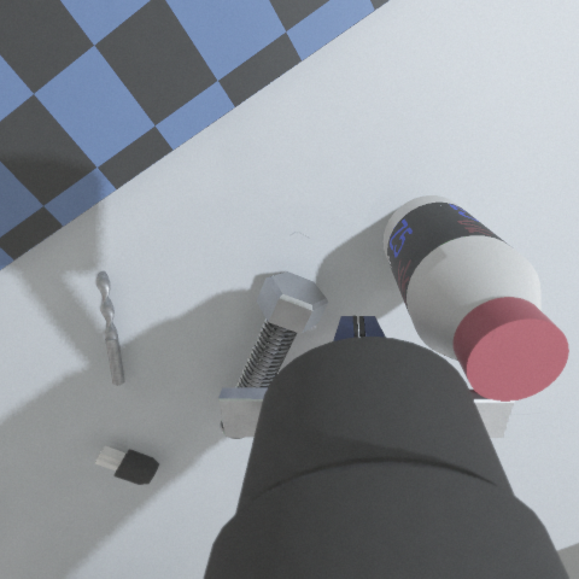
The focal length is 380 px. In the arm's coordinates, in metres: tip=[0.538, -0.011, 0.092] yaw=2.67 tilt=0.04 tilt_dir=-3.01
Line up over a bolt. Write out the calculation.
Bolt: pixel (287, 310)
Where the gripper would land: (351, 277)
Error right in the picture ≈ -0.034 m
Error up in the picture ≈ -0.004 m
Picture right, in the arm's axes = (cos(yaw), sin(yaw)) = (cos(2.67), sin(2.67)) = (-0.891, 0.454)
Picture up, in the arm's axes = (-sin(yaw), cos(yaw)) = (-0.454, -0.891)
Move = error right × picture right + error up × picture up = -0.034 × (-0.891, 0.454) + (-0.004) × (-0.454, -0.891) = (0.032, -0.012) m
Target = tip + move = (0.538, -0.011) + (0.032, -0.012) = (0.570, -0.023) m
Length of the move = √(0.032² + (-0.012)²) = 0.034 m
Lined up to begin with (within 0.02 m)? 0.034 ≥ 0.02, so no
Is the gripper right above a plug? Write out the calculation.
Plug: pixel (129, 465)
Where the gripper would land: (351, 277)
Error right in the picture ≈ -0.150 m
Error up in the picture ≈ -0.136 m
Picture right, in the arm's axes = (cos(yaw), sin(yaw)) = (cos(2.67), sin(2.67)) = (-0.891, 0.454)
Picture up, in the arm's axes = (-sin(yaw), cos(yaw)) = (-0.454, -0.891)
Move = error right × picture right + error up × picture up = -0.150 × (-0.891, 0.454) + (-0.136) × (-0.454, -0.891) = (0.195, 0.053) m
Target = tip + move = (0.538, -0.011) + (0.195, 0.053) = (0.733, 0.042) m
Length of the move = √(0.195² + 0.053²) = 0.202 m
Lined up (within 0.02 m)? 0.202 ≥ 0.02, so no
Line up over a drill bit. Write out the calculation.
Drill bit: pixel (110, 329)
Where the gripper would land: (351, 277)
Error right in the picture ≈ -0.139 m
Error up in the picture ≈ -0.031 m
Picture right, in the arm's axes = (cos(yaw), sin(yaw)) = (cos(2.67), sin(2.67)) = (-0.891, 0.454)
Picture up, in the arm's axes = (-sin(yaw), cos(yaw)) = (-0.454, -0.891)
Move = error right × picture right + error up × picture up = -0.139 × (-0.891, 0.454) + (-0.031) × (-0.454, -0.891) = (0.138, -0.035) m
Target = tip + move = (0.538, -0.011) + (0.138, -0.035) = (0.676, -0.046) m
Length of the move = √(0.138² + (-0.035)²) = 0.142 m
Lined up to begin with (within 0.02 m)? 0.142 ≥ 0.02, so no
